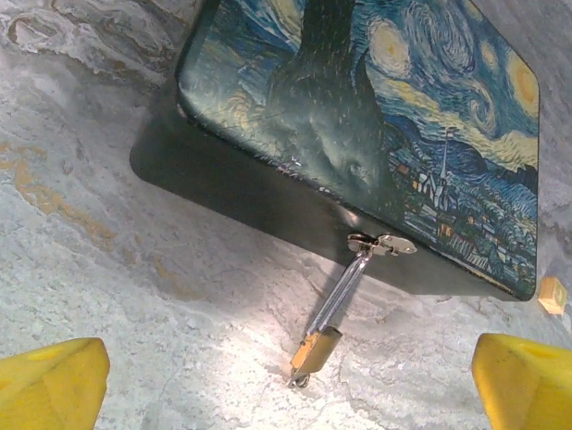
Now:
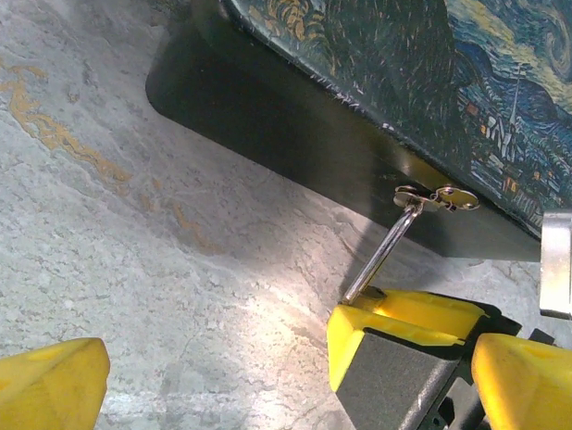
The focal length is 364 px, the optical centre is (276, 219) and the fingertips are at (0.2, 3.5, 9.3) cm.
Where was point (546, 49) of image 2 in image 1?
[471, 114]
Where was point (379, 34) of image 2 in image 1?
[314, 117]
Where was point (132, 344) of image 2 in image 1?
[115, 385]
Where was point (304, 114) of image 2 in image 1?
[256, 181]
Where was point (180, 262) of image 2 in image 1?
[159, 308]
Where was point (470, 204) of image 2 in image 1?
[409, 248]
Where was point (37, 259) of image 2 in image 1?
[31, 309]
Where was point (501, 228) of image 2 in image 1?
[445, 268]
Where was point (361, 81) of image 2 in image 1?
[298, 155]
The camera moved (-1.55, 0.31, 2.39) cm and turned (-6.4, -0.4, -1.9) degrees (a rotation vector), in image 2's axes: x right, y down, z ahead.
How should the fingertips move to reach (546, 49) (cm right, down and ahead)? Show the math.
In image 1: (471, 114)
Lens distortion: small
Without the rotation = (471, 114) rotated by (6.4, 0.4, 1.9) degrees = (486, 75)
Shift in x = 486 - 546 = -60 px
Pixels from centre = 486 - 276 = 210 px
Depth = (focal length · move right - pixels from centre · move ahead) / shift = (364 · (-1.55) - 210 · 2.39) / (-60) = (-564.2 - 501.9) / (-60) = -1066.1 / (-60) = 17.8 cm
Right of the camera ≈ 13.4 cm
Down from the camera ≈ -8.4 cm
From the fingertips = (right, down, depth) - fingertips = (13.4, -8.4, 17.8) - (0.2, 3.5, 9.3) = (13.2, -11.9, 8.5) cm
Between the fingers? no
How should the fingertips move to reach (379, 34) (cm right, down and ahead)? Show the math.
In image 1: (314, 117)
Lens distortion: small
Without the rotation = (314, 117) rotated by (6.4, 0.4, 1.9) degrees = (322, 73)
Shift in x = 322 - 379 = -57 px
Pixels from centre = 322 - 276 = 46 px
Depth = (focal length · move right - pixels from centre · move ahead) / shift = (364 · (-1.55) - 46 · 2.39) / (-57) = (-564.2 - 109.94) / (-57) = -674.14 / (-57) = 11.8 cm
Right of the camera = (x - centre x) · depth / focal length = (379 - 276) · 11.8 / 364 = 3.3 cm
Down from the camera = (y - centre y) · depth / focal length = (34 - 219) · 11.8 / 364 = -6.0 cm
From the fingertips = (right, down, depth) - fingertips = (3.3, -6.0, 11.8) - (0.2, 3.5, 9.3) = (3.1, -9.5, 2.5) cm
Between the fingers? no
